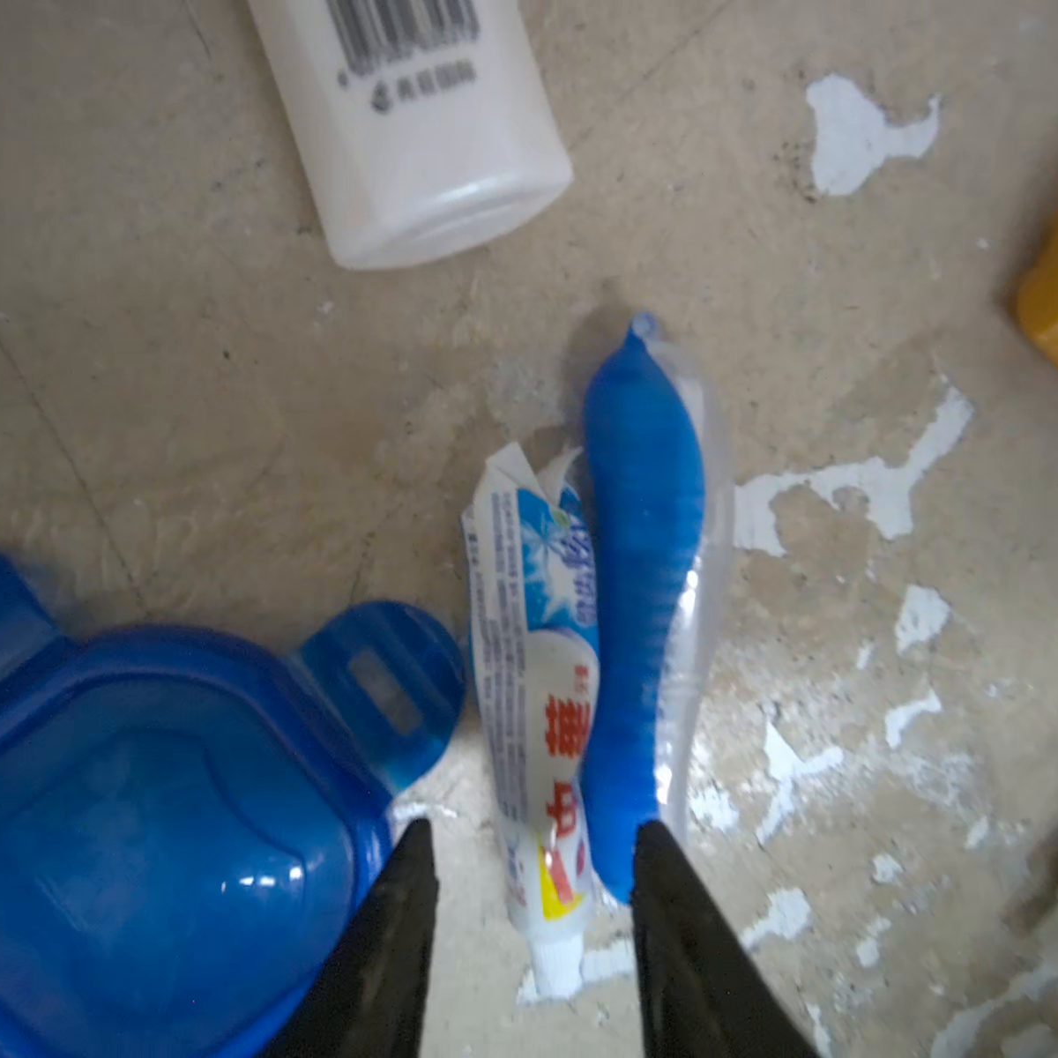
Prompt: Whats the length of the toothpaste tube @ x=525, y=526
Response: 10.1 cm end to end.

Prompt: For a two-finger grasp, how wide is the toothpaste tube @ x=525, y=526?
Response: 2.1 cm, roughly.

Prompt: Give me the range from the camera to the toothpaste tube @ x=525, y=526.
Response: 10.6 cm, roughly.

